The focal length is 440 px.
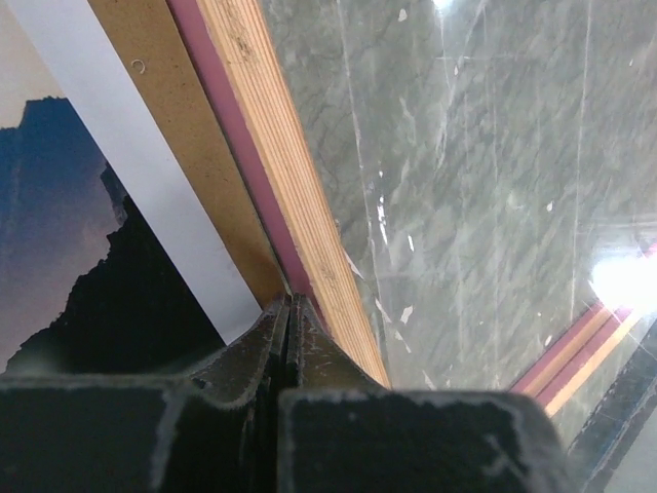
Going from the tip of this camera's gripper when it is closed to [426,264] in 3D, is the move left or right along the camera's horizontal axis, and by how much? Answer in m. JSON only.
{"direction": "right", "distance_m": 0.056}

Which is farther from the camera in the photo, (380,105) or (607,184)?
(607,184)

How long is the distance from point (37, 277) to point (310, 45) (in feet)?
0.345

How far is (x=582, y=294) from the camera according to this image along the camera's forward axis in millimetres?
303

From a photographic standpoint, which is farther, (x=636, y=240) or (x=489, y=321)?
(x=636, y=240)

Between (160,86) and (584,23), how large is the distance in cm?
21.7

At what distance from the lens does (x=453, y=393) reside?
0.111 ft

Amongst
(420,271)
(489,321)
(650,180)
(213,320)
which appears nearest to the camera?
(213,320)

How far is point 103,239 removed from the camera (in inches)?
4.52

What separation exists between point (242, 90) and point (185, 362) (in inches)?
3.29

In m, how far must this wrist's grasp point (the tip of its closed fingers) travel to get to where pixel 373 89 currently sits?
0.081

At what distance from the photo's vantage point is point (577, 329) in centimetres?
30.8

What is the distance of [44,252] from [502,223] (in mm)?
201

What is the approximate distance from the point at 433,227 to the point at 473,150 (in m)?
0.039

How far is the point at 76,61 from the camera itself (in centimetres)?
10.0

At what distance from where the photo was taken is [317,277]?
0.495 ft

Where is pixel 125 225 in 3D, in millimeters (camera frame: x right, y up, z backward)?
(-54, 6, -117)

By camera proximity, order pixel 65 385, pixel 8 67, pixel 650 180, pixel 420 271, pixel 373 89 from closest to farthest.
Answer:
1. pixel 65 385
2. pixel 8 67
3. pixel 373 89
4. pixel 420 271
5. pixel 650 180

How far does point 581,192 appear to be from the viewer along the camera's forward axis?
0.877 ft

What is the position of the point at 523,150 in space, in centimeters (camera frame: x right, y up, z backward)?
(9.6, 4.8, -22.3)

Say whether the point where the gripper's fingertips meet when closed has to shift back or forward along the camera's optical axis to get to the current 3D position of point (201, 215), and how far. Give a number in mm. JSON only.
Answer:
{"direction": "back", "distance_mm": 22}

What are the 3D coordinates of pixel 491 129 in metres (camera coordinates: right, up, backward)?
(0.074, 0.053, -0.205)

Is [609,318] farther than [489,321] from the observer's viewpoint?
Yes

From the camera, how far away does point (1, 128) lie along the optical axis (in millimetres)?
98

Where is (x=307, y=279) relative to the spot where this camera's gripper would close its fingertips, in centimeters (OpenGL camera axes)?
(0.5, 0.7, 0.0)

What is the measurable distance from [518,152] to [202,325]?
0.173m

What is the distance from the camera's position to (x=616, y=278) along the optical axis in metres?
0.329
